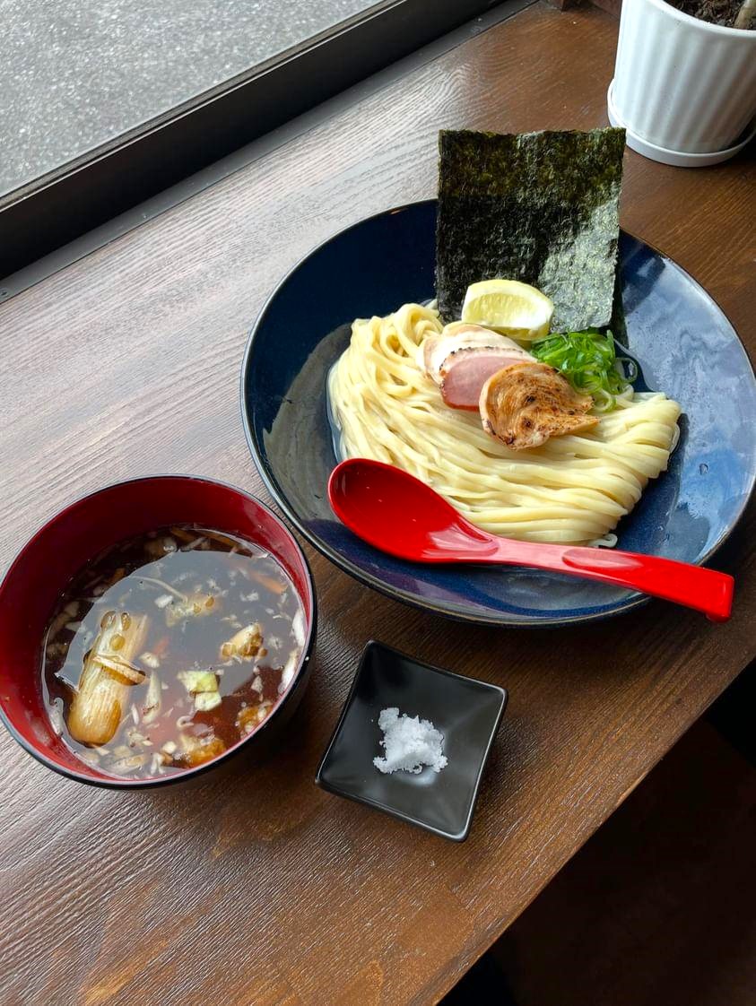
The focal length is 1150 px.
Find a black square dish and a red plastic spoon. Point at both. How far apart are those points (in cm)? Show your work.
Black square dish: pixel (424, 700), depth ≈ 46.9 cm
Red plastic spoon: pixel (458, 539), depth ≈ 50.6 cm
Gap across the image ≈ 6.6 cm
Depth gap = 50.6 - 46.9 = 3.7 cm
Total distance = √(gap across the image² + depth gap²) = √(6.6² + 3.7²) = 7.6 cm
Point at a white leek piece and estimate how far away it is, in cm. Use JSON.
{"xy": [108, 678], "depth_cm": 45.8}
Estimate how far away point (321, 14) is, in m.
0.702
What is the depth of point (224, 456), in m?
0.555
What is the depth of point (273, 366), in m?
0.536
